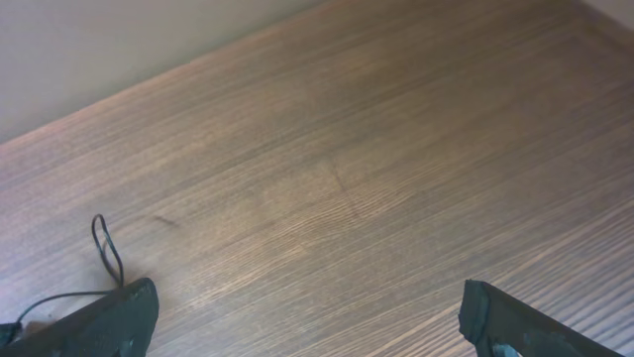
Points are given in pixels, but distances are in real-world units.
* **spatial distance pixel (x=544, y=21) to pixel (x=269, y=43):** 42.9 centimeters.
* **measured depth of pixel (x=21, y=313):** 37.2 centimeters.
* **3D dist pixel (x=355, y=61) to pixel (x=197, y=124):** 25.5 centimeters.
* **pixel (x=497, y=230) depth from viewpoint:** 35.2 centimeters.
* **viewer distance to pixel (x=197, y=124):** 47.2 centimeters.
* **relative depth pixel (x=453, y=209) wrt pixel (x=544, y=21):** -11.7 centimeters.
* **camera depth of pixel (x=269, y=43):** 53.5 centimeters.
